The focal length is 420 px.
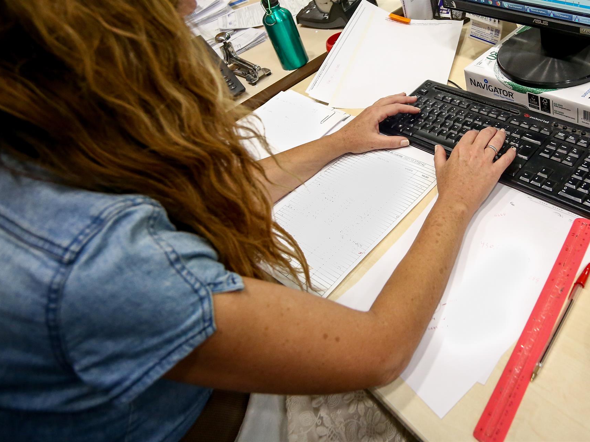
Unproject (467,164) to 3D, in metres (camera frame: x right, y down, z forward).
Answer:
(0.28, -0.09, 0.67)

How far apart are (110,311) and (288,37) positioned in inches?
37.5

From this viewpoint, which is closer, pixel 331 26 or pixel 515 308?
pixel 515 308

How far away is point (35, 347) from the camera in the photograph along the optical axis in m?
0.39

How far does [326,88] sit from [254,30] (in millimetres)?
523

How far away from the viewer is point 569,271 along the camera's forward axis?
1.77 ft

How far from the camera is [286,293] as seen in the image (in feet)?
1.58

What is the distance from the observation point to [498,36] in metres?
0.92

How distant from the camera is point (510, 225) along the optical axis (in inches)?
24.3

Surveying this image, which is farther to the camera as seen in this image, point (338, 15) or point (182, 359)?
point (338, 15)

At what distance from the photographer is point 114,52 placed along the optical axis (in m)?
0.43

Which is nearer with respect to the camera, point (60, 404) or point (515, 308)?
point (60, 404)

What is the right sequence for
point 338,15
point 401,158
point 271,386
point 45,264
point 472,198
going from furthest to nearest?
1. point 338,15
2. point 401,158
3. point 472,198
4. point 271,386
5. point 45,264

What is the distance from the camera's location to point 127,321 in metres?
0.38

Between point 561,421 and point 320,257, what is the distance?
371mm

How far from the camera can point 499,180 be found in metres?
0.68

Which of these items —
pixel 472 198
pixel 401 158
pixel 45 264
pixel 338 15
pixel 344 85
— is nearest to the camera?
pixel 45 264

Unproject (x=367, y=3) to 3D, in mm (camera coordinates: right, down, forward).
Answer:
(204, -614, 1183)

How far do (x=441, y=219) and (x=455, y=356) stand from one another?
0.20 metres

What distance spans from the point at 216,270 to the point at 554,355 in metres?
0.40

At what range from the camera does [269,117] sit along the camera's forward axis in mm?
1044

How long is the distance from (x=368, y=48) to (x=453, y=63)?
23cm

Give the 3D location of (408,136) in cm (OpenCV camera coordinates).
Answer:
(22, -16, 81)
